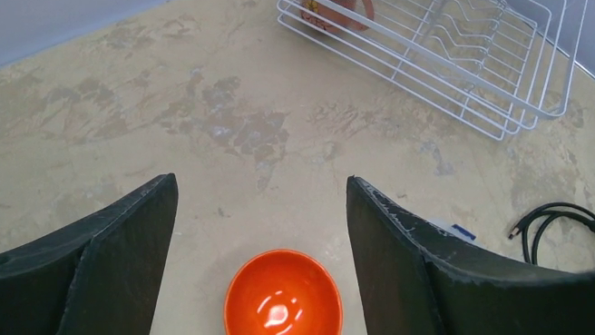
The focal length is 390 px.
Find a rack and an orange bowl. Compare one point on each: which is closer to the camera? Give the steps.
Rack: at (468, 40), depth ≈ 65.4 cm
Orange bowl: at (284, 299), depth ≈ 39.7 cm
Comparison: 39.7 < 65.4
Closer to the camera: orange bowl
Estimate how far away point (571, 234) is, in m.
0.502
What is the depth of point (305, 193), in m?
0.484
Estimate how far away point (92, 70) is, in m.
0.534
